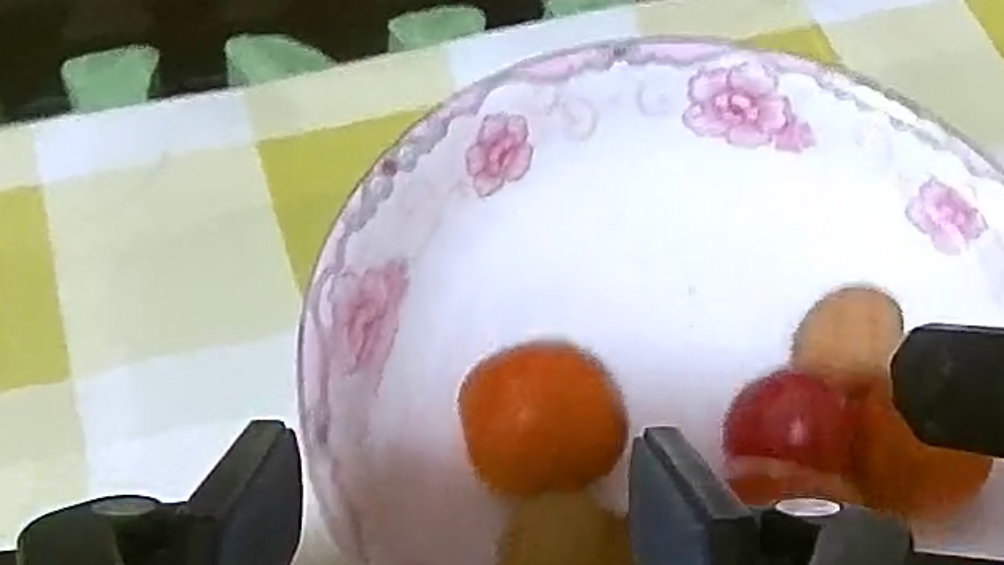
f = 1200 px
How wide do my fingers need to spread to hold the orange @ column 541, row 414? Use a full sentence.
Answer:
Side to side, the width of the orange @ column 541, row 414 is about 31 mm.
